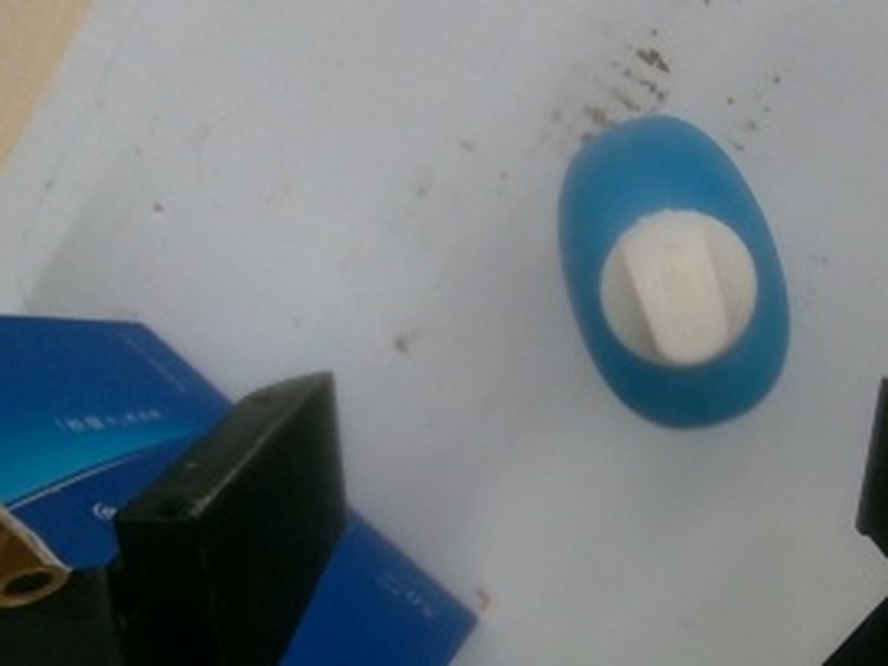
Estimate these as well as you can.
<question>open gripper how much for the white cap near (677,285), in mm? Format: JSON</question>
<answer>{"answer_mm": 32}</answer>
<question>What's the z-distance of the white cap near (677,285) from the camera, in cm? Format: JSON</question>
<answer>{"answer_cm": 14.3}</answer>
